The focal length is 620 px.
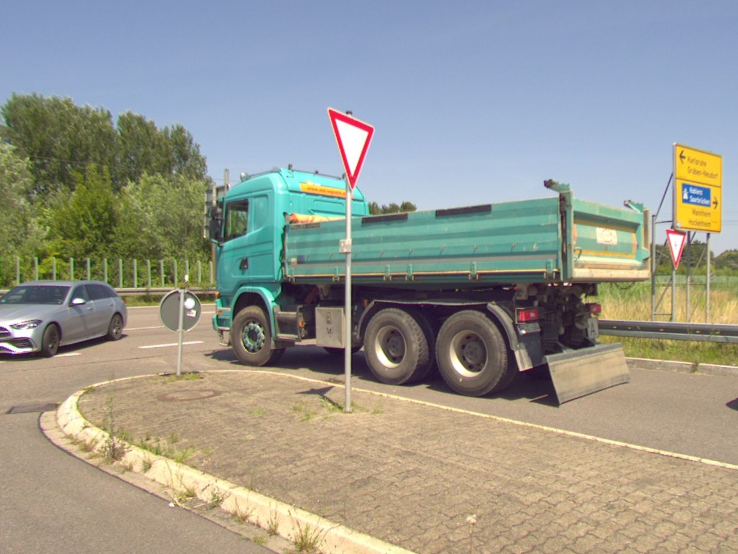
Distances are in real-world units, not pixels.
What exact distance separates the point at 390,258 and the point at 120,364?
19.1ft

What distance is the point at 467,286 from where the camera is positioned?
8.47 meters

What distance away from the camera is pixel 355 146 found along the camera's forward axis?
644 centimetres

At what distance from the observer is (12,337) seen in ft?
40.5

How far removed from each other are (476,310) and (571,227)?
2260 mm

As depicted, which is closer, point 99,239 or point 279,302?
point 279,302

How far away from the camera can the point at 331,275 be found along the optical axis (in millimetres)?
9618

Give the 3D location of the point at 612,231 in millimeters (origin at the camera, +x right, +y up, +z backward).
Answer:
(3147, 567, -7877)

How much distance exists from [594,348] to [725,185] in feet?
22.4

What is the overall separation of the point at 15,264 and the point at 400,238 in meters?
22.6

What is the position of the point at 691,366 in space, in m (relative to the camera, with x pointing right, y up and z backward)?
(5.10, -1.38, -9.61)

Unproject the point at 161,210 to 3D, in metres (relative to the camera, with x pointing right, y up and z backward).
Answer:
(-10.67, 3.34, -32.57)

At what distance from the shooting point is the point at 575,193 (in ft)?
22.4

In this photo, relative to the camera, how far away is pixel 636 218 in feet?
27.3

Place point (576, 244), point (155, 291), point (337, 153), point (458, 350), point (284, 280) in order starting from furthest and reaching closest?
point (155, 291) → point (284, 280) → point (458, 350) → point (576, 244) → point (337, 153)

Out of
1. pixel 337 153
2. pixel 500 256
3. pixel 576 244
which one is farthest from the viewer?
pixel 500 256

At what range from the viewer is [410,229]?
27.8ft

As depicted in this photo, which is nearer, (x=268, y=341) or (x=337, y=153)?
(x=337, y=153)

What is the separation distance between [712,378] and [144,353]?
10771 millimetres

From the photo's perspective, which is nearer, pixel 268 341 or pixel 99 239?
pixel 268 341

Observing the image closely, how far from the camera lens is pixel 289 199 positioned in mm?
10737

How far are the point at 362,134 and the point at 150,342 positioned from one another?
10.7 m

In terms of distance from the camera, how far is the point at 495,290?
7.97m
